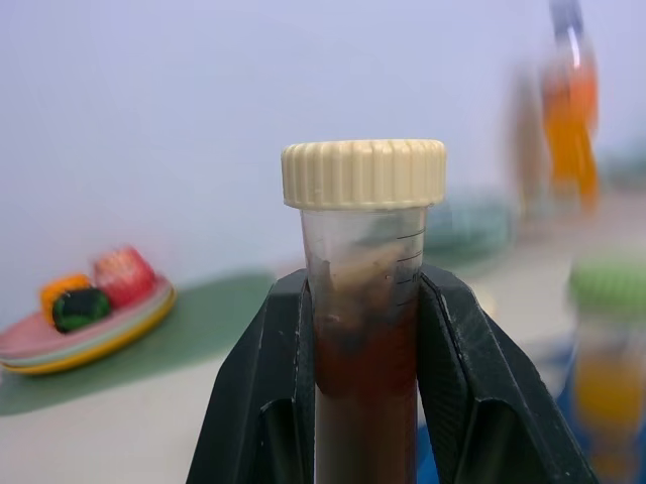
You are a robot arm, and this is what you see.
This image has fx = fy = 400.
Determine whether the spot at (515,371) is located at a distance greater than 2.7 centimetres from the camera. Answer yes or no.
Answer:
yes
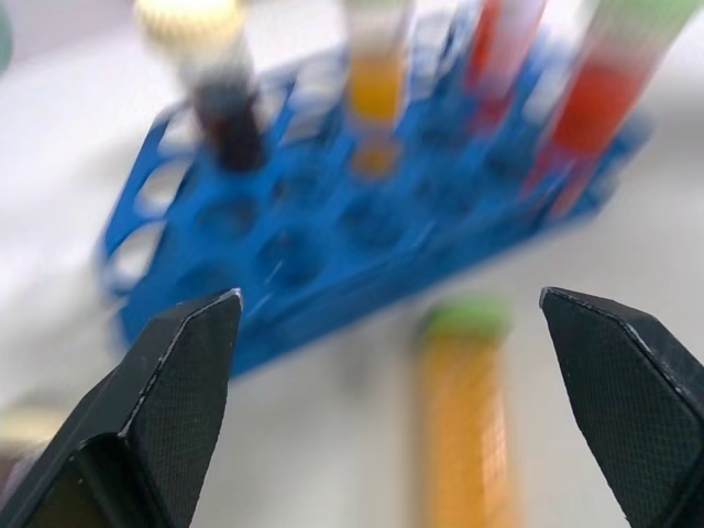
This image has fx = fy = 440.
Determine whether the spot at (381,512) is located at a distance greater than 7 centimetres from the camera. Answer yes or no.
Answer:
yes
